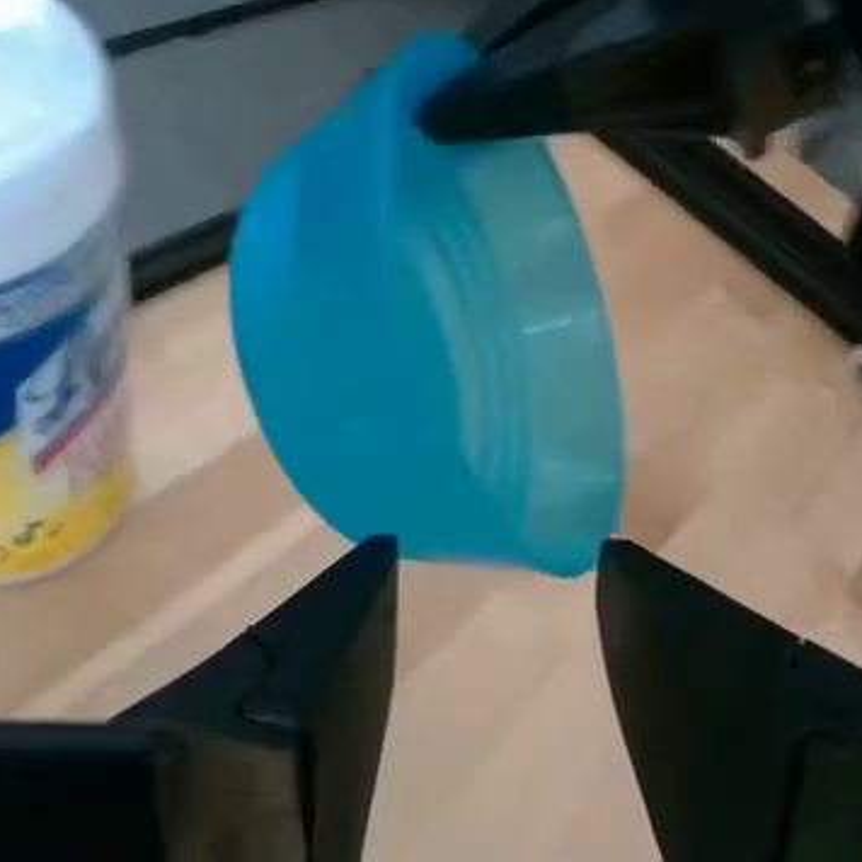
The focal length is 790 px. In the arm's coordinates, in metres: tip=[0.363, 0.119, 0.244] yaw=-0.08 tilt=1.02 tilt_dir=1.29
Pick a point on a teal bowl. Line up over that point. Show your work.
Teal bowl: pixel (417, 354)
Going straight down, the gripper lands at: (252, 854)
Offset right in the image ~ -0.009 m, after correcting for the viewing angle (in raw pixels, the point is right of the landing spot)
Offset up in the image ~ 0.047 m
Image right, in the arm's axes = (cos(yaw), sin(yaw)) = (cos(-0.08), sin(-0.08)) = (0.997, -0.080)
Image up, in the arm's axes = (-sin(yaw), cos(yaw)) = (0.080, 0.997)
Move = offset right * image right + offset up * image up = -0.009 * (0.997, -0.080) + 0.047 * (0.080, 0.997) = (-0.005, 0.048) m
Target = tip + move = (0.363, 0.119) + (-0.005, 0.048) = (0.358, 0.167) m
Distance to move = sqrt((-0.005)**2 + 0.048**2) = 0.048 m
Already lined up (within 0.02 m)? 0.048 >= 0.02, so no
